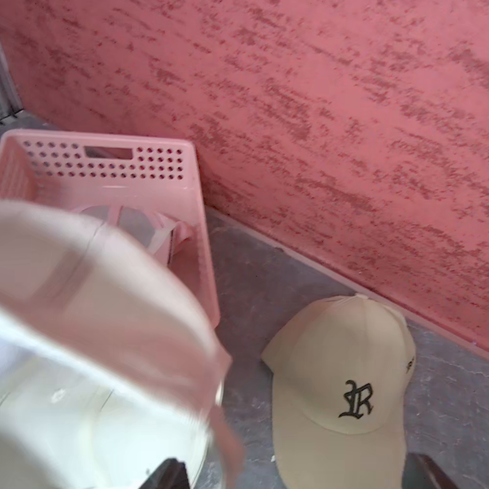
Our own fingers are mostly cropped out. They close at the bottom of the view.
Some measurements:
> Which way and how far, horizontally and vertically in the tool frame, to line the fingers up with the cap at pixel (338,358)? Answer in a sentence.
Move the gripper 5.1 centimeters right and 14.8 centimeters down.
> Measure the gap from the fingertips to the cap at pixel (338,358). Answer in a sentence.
That's about 28.8 centimeters.
